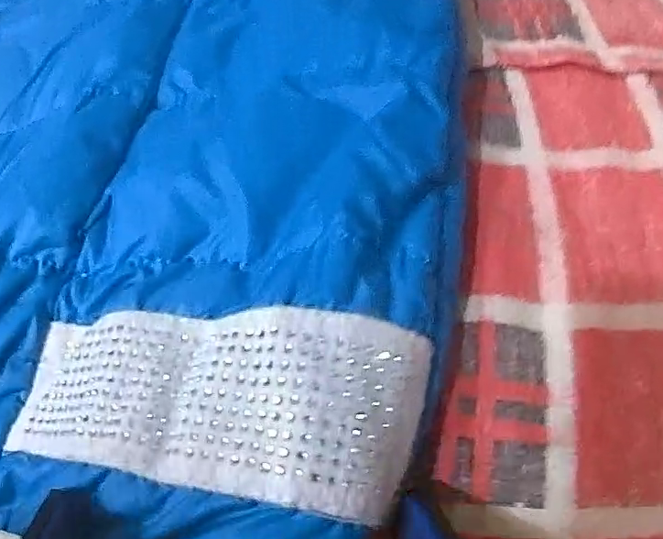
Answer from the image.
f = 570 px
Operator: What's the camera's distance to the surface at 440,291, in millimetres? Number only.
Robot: 133
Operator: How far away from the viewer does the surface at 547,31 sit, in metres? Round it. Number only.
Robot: 0.19
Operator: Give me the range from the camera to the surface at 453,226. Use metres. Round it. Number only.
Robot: 0.14
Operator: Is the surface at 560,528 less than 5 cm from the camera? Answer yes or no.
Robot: no
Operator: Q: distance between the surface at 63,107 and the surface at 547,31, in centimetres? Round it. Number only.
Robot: 18
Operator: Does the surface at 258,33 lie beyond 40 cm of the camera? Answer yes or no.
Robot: no
